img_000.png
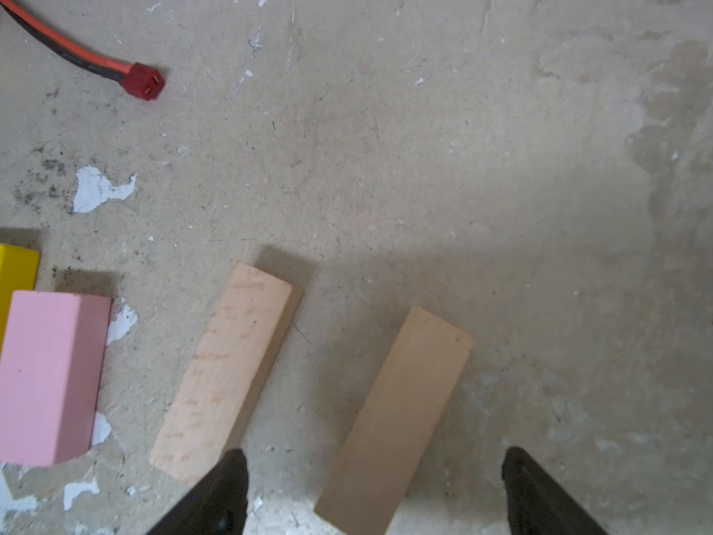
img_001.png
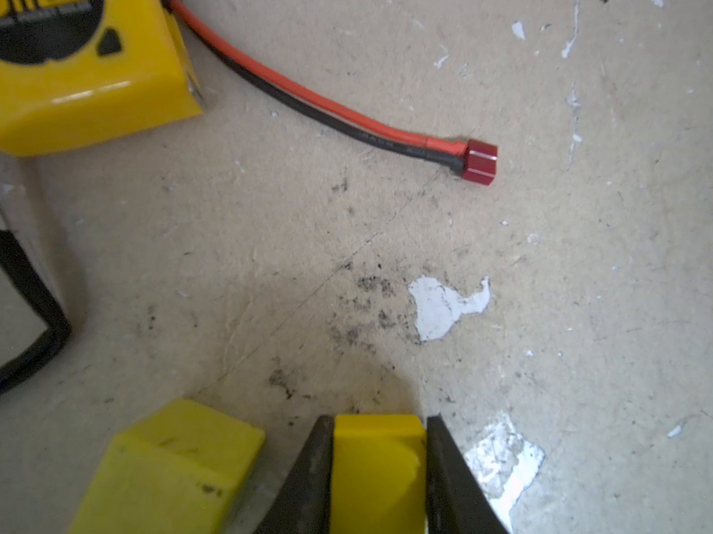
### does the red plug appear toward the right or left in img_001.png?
right

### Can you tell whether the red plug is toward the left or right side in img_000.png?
left

